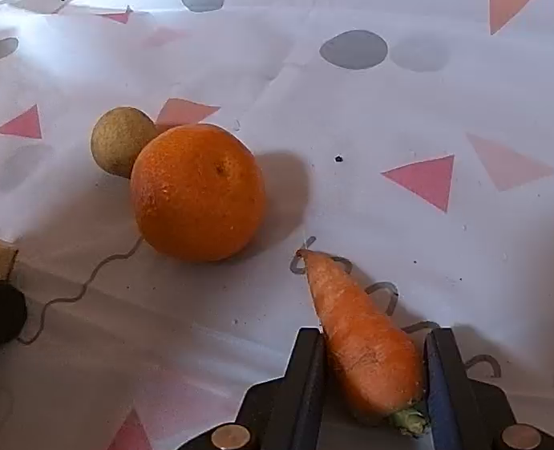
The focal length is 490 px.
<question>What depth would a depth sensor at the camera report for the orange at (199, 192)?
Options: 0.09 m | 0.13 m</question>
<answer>0.13 m</answer>
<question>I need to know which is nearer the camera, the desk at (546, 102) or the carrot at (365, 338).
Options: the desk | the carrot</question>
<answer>the carrot</answer>
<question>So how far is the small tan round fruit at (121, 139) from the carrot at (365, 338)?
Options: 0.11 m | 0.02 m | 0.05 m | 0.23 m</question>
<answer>0.11 m</answer>
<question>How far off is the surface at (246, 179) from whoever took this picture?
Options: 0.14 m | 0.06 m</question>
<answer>0.14 m</answer>
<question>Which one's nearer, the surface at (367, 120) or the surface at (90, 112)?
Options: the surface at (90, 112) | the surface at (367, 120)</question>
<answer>the surface at (367, 120)</answer>
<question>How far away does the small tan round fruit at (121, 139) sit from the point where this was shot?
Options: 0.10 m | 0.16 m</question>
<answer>0.16 m</answer>
